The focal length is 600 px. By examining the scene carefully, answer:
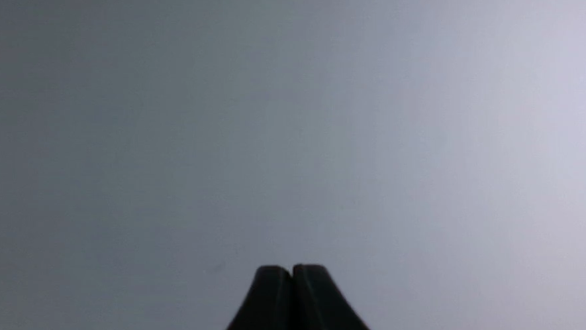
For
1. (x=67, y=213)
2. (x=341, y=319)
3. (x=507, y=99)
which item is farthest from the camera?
(x=507, y=99)

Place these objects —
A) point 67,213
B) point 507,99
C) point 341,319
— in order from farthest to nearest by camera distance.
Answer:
1. point 507,99
2. point 67,213
3. point 341,319

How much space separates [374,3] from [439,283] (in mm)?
183

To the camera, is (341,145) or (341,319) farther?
(341,145)

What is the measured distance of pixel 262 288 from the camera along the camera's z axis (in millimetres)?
102

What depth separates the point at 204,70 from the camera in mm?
367

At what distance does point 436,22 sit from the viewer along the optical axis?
398 millimetres

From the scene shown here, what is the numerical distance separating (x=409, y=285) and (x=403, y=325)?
0.078ft

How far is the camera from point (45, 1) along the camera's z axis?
0.358 meters

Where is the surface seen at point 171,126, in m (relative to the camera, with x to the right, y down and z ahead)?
(-0.073, -0.023, 0.358)

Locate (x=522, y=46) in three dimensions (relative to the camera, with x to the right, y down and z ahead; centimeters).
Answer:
(15.2, -7.9, 40.6)

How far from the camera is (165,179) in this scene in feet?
1.159

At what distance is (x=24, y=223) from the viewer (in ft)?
1.107

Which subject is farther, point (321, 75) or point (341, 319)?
point (321, 75)

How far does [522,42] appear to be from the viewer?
0.406 meters

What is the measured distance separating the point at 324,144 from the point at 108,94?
5.30 inches

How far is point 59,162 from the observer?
1.131 feet

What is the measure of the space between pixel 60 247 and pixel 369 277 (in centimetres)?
18.2

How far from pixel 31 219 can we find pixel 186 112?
10.7cm

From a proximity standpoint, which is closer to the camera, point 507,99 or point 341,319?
point 341,319

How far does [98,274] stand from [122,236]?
2.4 centimetres

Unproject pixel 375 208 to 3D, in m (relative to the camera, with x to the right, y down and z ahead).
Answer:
(0.051, 0.027, 0.373)

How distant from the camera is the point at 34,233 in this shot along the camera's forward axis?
0.337m
